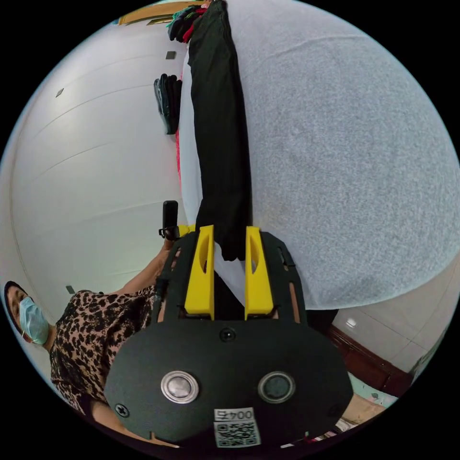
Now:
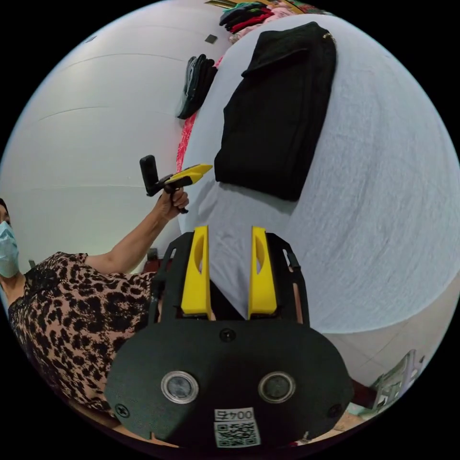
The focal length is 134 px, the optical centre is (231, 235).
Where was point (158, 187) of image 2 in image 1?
moved
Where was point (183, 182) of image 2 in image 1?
moved
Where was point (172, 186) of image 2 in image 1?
moved
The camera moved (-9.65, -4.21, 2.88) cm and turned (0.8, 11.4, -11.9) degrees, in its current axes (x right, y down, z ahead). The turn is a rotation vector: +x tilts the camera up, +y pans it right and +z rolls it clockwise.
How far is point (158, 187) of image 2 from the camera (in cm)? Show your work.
Same point in image 1: it moved, so can't triangulate
Depth by eye ≈ 29.2 cm
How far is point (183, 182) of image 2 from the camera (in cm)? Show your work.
Same point in image 1: it moved, so can't triangulate
Depth by eye ≈ 28.2 cm
